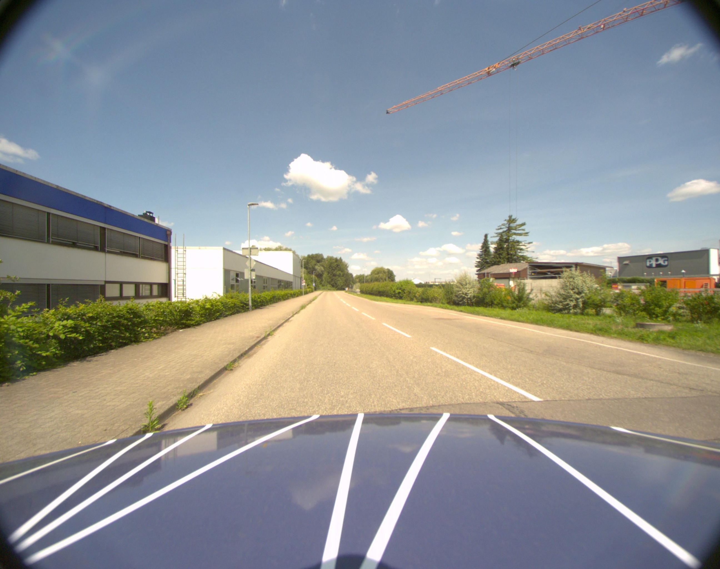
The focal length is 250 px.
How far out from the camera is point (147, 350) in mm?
6299

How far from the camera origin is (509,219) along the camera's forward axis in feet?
211

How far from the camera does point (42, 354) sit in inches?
173

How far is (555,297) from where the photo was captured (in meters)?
14.7

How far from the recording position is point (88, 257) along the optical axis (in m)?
11.8

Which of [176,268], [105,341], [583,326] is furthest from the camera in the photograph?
[176,268]

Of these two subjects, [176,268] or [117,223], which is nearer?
[117,223]

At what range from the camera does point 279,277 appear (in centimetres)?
3831

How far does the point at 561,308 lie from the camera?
13.7m

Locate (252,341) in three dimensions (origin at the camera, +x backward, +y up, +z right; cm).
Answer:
(-769, -163, -332)

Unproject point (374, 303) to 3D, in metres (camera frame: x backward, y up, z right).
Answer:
(-25.81, -1.68, 1.30)

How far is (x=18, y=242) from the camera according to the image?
9331 mm

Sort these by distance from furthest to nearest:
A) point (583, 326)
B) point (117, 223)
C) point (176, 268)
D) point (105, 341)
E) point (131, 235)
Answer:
point (176, 268) > point (131, 235) > point (117, 223) > point (583, 326) > point (105, 341)

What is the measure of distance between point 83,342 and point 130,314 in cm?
123

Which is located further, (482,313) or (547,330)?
(482,313)

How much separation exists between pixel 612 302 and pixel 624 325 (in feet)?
12.9

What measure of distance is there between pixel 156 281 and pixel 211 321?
9231 millimetres

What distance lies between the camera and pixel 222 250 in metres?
18.2

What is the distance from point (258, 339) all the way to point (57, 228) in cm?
1065

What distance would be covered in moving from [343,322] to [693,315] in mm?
13926

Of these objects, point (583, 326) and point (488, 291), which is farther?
point (488, 291)

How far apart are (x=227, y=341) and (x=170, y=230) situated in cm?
1507

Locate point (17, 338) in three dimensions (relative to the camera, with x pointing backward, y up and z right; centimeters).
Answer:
(-406, -82, -553)
